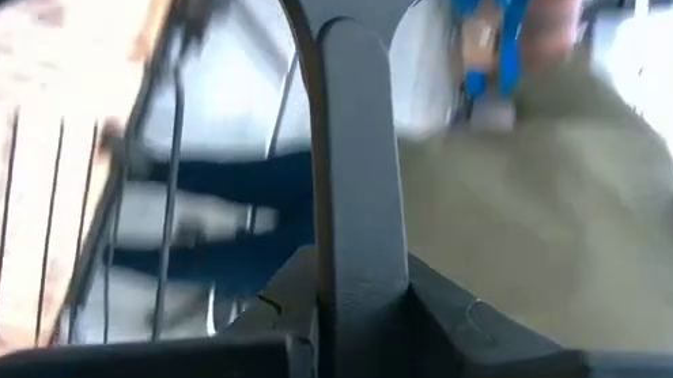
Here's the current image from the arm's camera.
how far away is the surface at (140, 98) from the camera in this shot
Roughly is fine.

About 403 mm.

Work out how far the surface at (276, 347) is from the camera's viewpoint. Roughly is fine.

About 35 mm.

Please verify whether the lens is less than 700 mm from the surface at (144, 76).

Yes.

